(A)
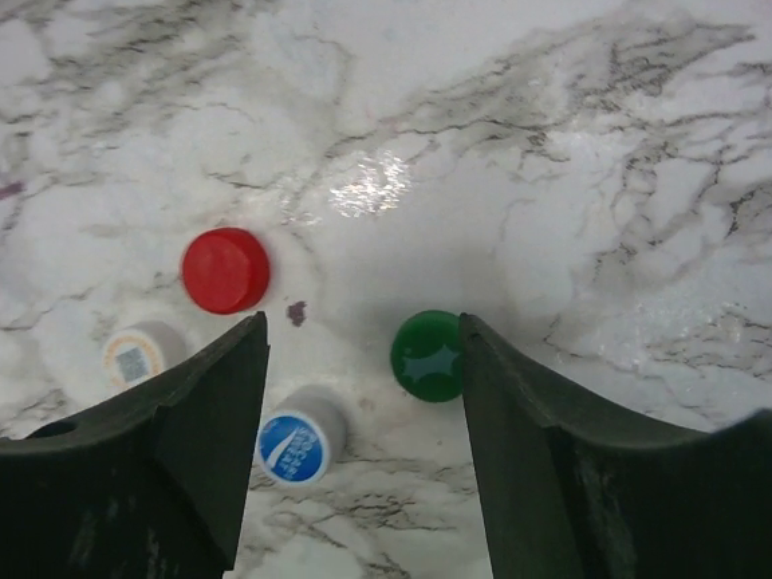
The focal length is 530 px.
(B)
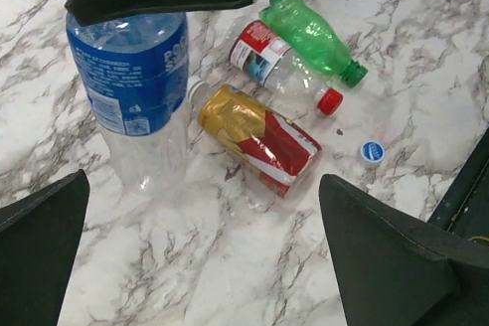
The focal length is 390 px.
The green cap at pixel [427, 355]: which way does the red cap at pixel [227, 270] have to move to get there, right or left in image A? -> right
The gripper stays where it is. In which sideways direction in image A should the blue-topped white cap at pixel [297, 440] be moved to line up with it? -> right
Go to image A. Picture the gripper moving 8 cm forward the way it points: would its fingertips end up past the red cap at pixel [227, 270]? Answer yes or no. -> yes
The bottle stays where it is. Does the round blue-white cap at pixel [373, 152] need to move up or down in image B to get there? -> up
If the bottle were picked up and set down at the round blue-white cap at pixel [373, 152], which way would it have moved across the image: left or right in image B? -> right
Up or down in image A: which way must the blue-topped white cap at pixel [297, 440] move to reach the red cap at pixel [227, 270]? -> up
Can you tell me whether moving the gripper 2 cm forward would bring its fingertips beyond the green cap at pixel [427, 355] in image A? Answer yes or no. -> yes
